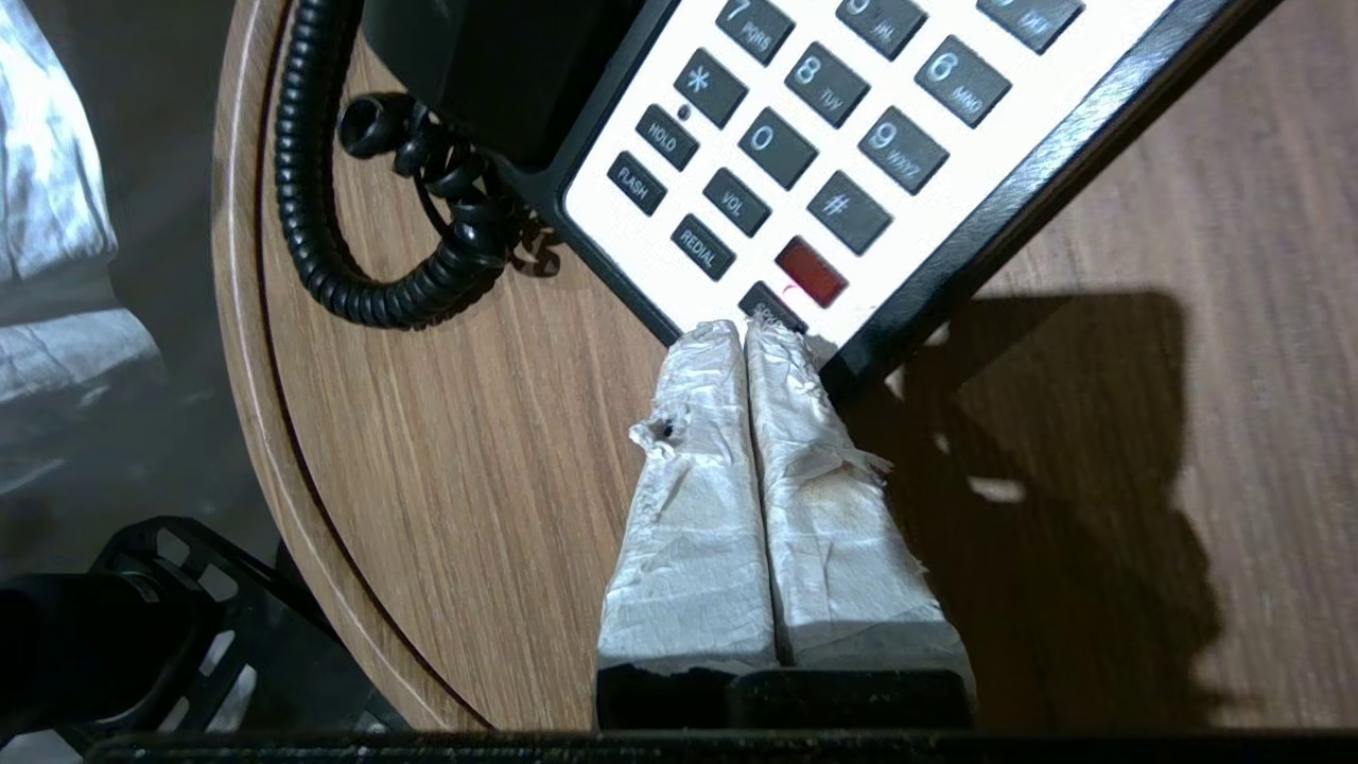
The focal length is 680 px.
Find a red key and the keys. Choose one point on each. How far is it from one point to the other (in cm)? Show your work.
Red key: at (814, 271), depth ~ 14.2 cm
Keys: at (789, 158), depth ~ 13.8 cm
Difference across the image ~ 2.3 cm
Depth difference = 14.2 - 13.8 = 0.4 cm
Straight-line distance = sqrt(difference across the image**2 + depth difference**2) = sqrt(2.3**2 + 0.4**2) = 2.3 cm
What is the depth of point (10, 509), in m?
0.461
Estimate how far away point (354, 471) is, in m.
0.251
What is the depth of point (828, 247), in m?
0.140
